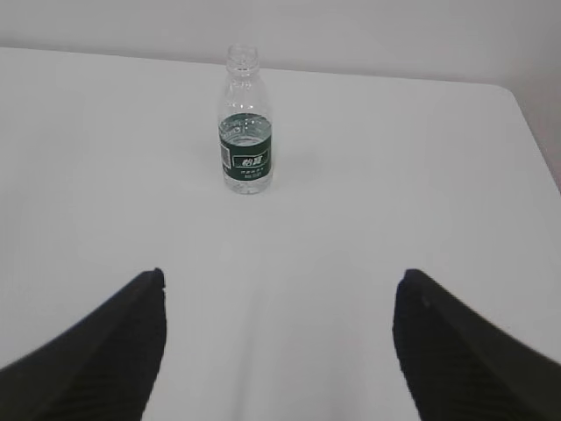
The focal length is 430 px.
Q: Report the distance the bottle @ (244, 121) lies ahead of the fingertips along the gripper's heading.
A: Approximately 34.7 centimetres.
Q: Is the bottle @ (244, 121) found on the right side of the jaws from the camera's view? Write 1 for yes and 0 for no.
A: 0
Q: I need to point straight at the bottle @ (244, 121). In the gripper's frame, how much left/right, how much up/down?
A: 3.0 centimetres left and 4.5 centimetres down.
